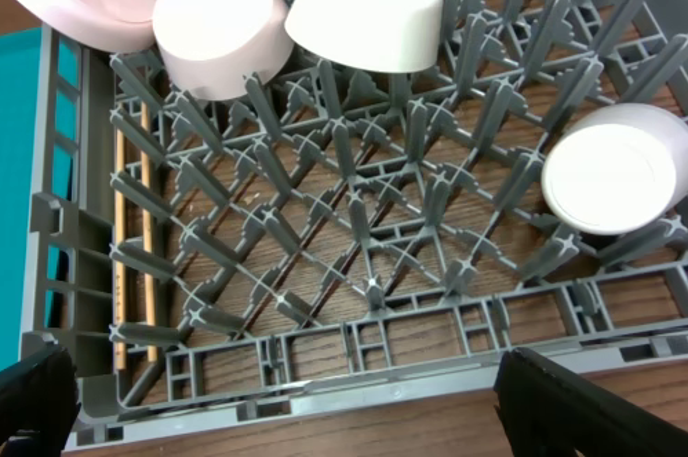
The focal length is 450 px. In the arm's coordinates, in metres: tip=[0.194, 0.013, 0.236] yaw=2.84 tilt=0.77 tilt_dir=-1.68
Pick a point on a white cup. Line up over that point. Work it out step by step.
White cup: pixel (623, 163)
Going straight down, the gripper lands at: (351, 363)
Error right in the image ≈ 0.144 m
Error up in the image ≈ 0.095 m
Image right, in the arm's axes = (cos(yaw), sin(yaw)) = (cos(2.84), sin(2.84)) = (-0.955, 0.297)
Image up, in the arm's axes = (-sin(yaw), cos(yaw)) = (-0.297, -0.955)
Move = error right × image right + error up × image up = 0.144 × (-0.955, 0.297) + 0.095 × (-0.297, -0.955) = (-0.166, -0.048) m
New position = tip + move = (0.194, 0.013) + (-0.166, -0.048) = (0.028, -0.035) m
Length of the move = √((-0.166)² + (-0.048)²) = 0.173 m
Lined up already (within 0.02 m)? 0.173 ≥ 0.02, so no
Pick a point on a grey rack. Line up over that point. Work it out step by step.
Grey rack: pixel (360, 121)
Going straight down, the gripper lands at: (351, 363)
Error right in the image ≈ 0.015 m
Error up in the image ≈ 0.183 m
Image right, in the arm's axes = (cos(yaw), sin(yaw)) = (cos(2.84), sin(2.84)) = (-0.955, 0.297)
Image up, in the arm's axes = (-sin(yaw), cos(yaw)) = (-0.297, -0.955)
Move = error right × image right + error up × image up = 0.015 × (-0.955, 0.297) + 0.183 × (-0.297, -0.955) = (-0.069, -0.170) m
New position = tip + move = (0.194, 0.013) + (-0.069, -0.170) = (0.125, -0.157) m
Length of the move = √((-0.069)² + (-0.170)²) = 0.183 m
Lined up already (within 0.02 m)? 0.183 ≥ 0.02, so no
